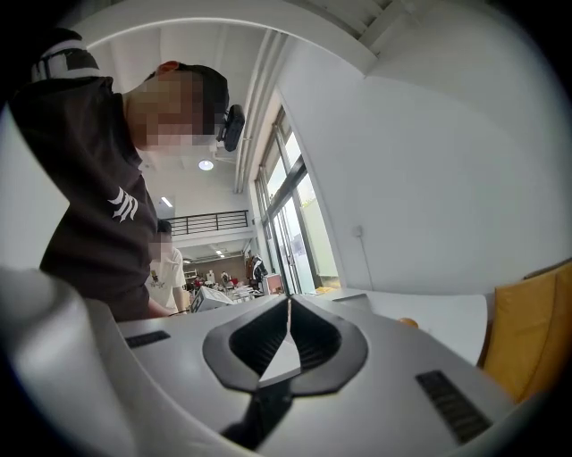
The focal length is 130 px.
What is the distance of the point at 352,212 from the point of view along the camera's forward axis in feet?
3.999

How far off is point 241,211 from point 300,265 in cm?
446.4

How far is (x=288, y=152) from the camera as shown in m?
3.015

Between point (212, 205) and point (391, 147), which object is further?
point (212, 205)

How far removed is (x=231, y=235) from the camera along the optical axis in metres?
5.619

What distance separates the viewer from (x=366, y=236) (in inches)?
43.01

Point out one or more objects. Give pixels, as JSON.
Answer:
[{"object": "food", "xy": [408, 321]}]

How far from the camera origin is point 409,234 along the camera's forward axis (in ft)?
2.498

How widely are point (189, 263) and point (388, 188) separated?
8403mm

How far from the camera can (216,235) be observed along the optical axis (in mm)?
5397

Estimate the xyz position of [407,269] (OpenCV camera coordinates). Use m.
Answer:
(0.869, 0.308, 0.772)

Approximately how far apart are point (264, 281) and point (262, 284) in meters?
0.242

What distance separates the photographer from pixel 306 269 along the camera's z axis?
8.820ft

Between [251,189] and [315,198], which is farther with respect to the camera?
[251,189]

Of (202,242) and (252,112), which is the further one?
(202,242)

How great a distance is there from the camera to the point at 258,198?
5507 millimetres

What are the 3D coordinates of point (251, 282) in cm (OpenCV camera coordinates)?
(-124.9, 187.7, 427.9)

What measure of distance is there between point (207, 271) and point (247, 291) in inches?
155.87
